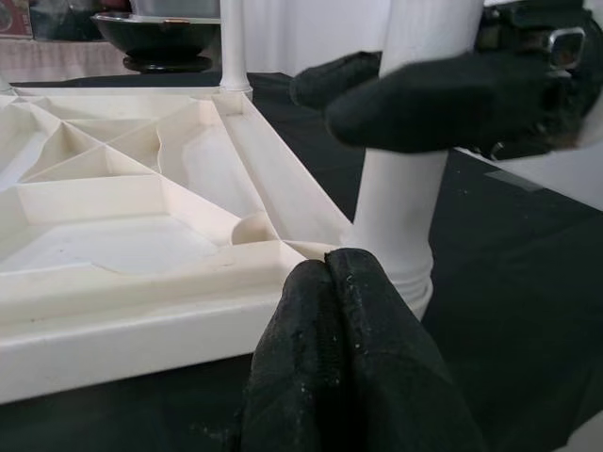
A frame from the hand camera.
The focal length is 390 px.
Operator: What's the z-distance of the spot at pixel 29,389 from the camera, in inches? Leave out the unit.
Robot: 6.0
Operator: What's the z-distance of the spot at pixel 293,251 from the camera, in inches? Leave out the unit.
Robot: 7.0
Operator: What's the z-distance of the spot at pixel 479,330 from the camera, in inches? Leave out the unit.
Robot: 8.8
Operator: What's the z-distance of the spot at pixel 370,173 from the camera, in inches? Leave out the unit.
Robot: 6.9
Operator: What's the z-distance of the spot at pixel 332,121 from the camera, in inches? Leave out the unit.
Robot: 4.5
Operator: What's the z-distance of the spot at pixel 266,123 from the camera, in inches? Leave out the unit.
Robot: 14.9
